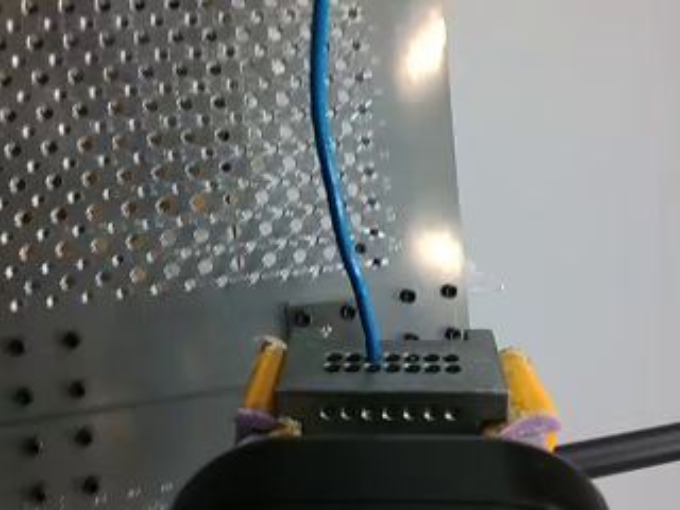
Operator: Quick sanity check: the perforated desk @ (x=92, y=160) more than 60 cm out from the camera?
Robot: No
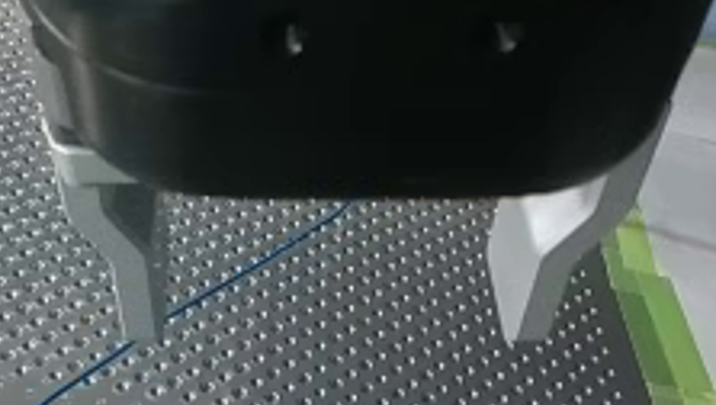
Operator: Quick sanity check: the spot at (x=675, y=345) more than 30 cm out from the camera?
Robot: Yes
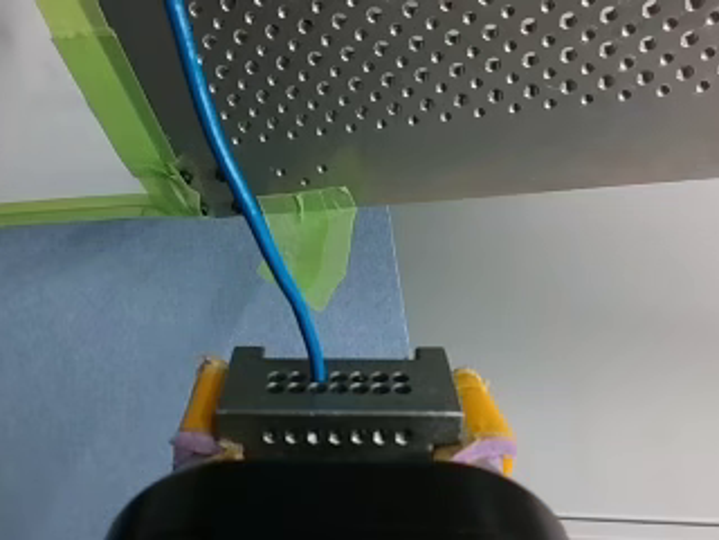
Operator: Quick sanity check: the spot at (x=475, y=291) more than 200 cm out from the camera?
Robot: No
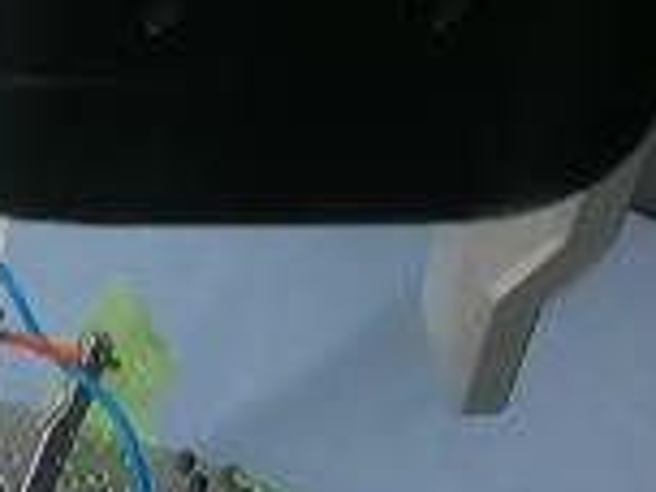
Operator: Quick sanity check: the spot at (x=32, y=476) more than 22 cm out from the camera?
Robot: Yes
